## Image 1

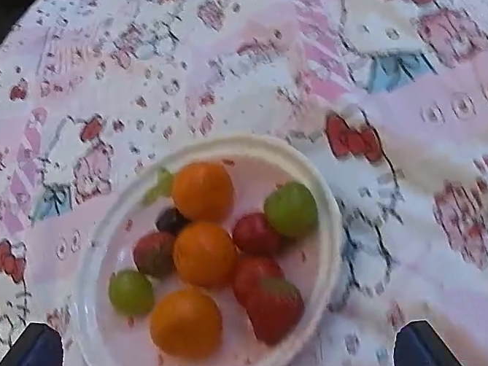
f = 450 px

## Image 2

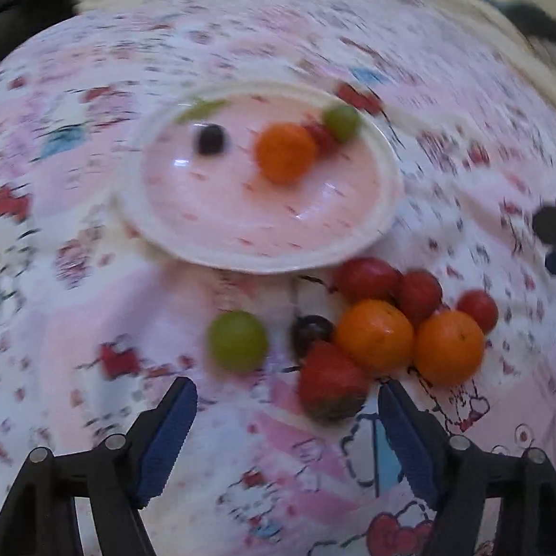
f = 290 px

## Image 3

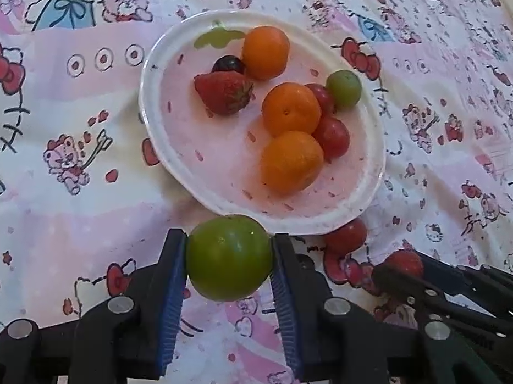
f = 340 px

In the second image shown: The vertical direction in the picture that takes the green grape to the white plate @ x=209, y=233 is up.
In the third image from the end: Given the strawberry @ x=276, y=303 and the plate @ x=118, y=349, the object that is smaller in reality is the strawberry.
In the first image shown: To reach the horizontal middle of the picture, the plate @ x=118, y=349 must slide right.
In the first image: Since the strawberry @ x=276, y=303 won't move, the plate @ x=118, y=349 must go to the right in the image to meet it.
